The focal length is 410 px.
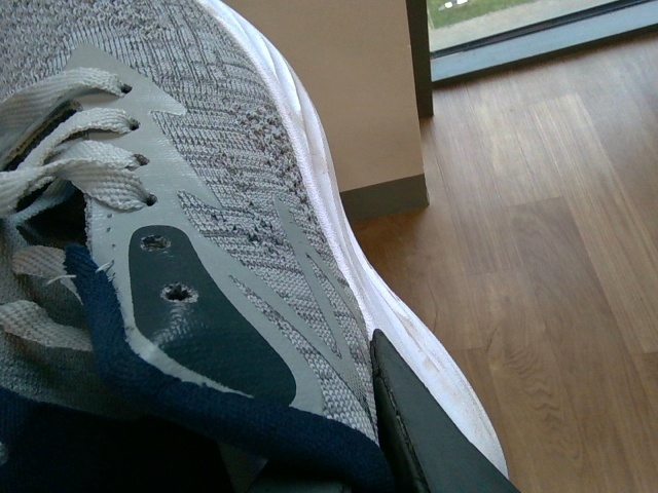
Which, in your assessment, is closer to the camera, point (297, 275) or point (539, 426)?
point (297, 275)

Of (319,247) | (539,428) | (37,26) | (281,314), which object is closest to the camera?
(281,314)

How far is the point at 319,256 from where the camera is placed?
8.9cm

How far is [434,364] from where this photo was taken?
0.12 metres

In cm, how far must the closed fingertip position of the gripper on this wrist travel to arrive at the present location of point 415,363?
2.2

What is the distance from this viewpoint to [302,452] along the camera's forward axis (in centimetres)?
5.6

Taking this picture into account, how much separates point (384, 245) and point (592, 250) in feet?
1.22

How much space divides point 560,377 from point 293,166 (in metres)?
0.68

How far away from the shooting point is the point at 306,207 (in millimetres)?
99

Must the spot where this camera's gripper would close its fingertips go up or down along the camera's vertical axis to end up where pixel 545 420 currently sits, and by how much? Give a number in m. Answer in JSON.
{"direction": "down", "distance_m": 0.233}

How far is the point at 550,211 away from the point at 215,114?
2.658ft

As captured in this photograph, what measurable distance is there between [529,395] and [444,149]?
1.729ft

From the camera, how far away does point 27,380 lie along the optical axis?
8.3 centimetres

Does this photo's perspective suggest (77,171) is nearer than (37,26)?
Yes

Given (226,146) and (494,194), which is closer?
(226,146)

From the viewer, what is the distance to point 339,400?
0.215ft

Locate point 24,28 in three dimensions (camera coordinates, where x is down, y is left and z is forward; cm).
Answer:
(-6.9, 9.5, 12.6)

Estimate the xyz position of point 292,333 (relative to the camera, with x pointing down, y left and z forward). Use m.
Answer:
(0.014, 0.006, 0.068)

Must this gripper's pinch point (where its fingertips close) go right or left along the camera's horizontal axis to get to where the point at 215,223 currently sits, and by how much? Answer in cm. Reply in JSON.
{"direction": "left", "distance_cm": 2.9}

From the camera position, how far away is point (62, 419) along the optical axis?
0.09m

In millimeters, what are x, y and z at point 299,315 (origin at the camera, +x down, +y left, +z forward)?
(11, 5, 71)

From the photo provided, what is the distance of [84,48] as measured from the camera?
0.11m

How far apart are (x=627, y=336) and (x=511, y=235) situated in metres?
0.24

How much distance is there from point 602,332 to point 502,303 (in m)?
0.15

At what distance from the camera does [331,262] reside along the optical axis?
0.09 m

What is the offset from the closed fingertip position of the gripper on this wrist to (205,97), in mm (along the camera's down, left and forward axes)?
(-62, 40, 4)

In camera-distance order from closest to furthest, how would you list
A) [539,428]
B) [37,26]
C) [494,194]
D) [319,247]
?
[319,247] < [37,26] < [539,428] < [494,194]
